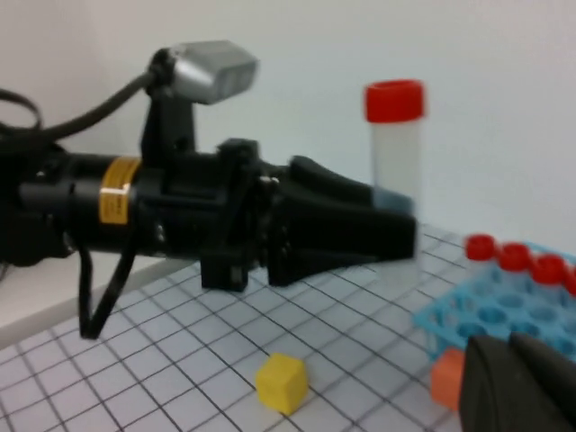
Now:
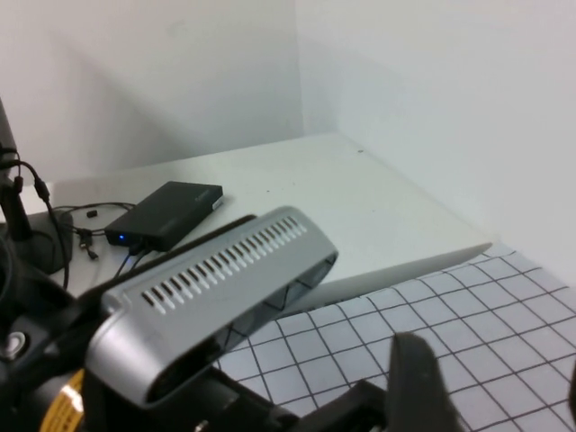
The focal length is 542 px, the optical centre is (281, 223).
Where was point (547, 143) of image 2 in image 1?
[340, 98]
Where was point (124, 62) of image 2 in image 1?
out of view
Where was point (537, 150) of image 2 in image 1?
[335, 106]
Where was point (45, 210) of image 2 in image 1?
out of view
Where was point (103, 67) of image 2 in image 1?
out of view
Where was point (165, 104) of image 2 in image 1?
out of view
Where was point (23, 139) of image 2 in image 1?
out of view
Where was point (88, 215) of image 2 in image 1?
out of view
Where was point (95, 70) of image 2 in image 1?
out of view
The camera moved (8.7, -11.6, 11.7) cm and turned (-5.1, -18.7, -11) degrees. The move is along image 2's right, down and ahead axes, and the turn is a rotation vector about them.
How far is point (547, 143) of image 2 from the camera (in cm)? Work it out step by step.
In image 1: (340, 98)
Lens distortion: small
With the camera's turn undone = (340, 98) rotated by (5.1, 18.7, 11) degrees = (568, 64)
Shift in y = 64 - 143 = -79 px
Pixels from centre = 64 - 223 = -159 px
Depth = (focal length * move down - pixels from centre * move ahead) / shift = (542 * (-11.6) - (-159) * 11.7) / (-79) = (-6287.2 - (-1860.3)) / (-79) = -4426.9 / (-79) = 56.0 cm
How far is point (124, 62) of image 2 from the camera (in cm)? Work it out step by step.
In image 1: out of view, so can't triangulate
Depth ≈ 104.5 cm
